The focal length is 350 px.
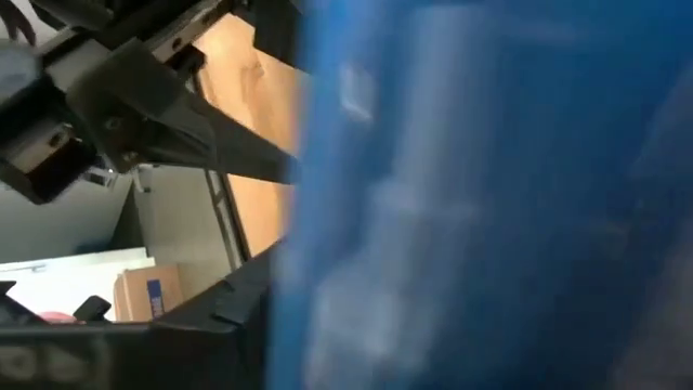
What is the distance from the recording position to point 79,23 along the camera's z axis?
12.8cm

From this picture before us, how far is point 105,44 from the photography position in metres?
0.132

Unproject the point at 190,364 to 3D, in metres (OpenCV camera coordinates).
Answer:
(-0.019, 0.021, 0.043)

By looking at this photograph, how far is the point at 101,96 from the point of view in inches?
4.68

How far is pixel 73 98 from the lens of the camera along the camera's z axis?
11.4 centimetres

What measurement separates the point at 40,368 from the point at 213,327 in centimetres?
2.3

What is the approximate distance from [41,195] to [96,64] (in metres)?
0.056

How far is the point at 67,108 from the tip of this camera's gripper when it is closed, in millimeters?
115

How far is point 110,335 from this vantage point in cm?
3.4

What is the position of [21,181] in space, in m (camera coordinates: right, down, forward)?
(-0.119, -0.005, 0.127)

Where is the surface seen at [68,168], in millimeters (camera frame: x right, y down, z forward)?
(-106, -10, 133)

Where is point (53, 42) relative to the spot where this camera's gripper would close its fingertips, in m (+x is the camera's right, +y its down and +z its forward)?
(-0.111, -0.071, 0.010)

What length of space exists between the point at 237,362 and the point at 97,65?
4.68 inches

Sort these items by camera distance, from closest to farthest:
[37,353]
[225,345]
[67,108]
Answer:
1. [37,353]
2. [225,345]
3. [67,108]

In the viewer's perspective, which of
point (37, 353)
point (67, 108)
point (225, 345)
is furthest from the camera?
point (67, 108)

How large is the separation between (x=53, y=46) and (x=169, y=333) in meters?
0.130

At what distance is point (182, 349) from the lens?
41mm

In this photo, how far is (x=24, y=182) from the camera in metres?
0.128

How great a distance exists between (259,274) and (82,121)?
0.094 m

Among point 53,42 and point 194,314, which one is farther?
point 53,42

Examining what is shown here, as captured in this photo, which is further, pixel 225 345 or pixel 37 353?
pixel 225 345

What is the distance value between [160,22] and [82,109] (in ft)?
0.204

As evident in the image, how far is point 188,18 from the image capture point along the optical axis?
16.2 cm

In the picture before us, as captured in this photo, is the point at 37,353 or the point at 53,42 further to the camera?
the point at 53,42

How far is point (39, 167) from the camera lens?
12.6cm
